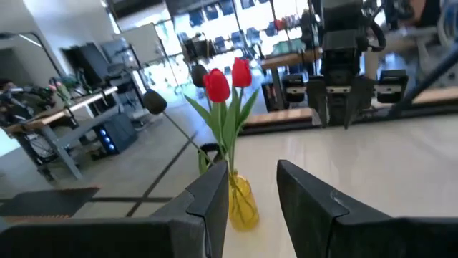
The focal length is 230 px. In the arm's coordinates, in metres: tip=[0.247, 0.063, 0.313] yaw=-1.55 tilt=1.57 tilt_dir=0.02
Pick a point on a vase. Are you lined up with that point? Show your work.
Vase: at (244, 215)
Spot straight below the gripper: below the picture
Error right in the picture: about -0.056 m
Error up in the picture: about 0.286 m
Picture right, in the arm's axes = (cos(yaw), sin(yaw)) = (cos(-1.55), sin(-1.55)) = (0.021, -1.000)
Picture up, in the arm's axes = (-sin(yaw), cos(yaw)) = (1.000, 0.021)
Move = error right * picture right + error up * picture up = -0.056 * (0.021, -1.000) + 0.286 * (1.000, 0.021) = (0.285, 0.062) m
Goal = tip + move = (0.247, 0.063) + (0.285, 0.062) = (0.532, 0.125) m
Length of the move = sqrt(0.285^2 + 0.062^2) = 0.292 m
Lined up (within 0.02 m)? 0.292 >= 0.02, so no
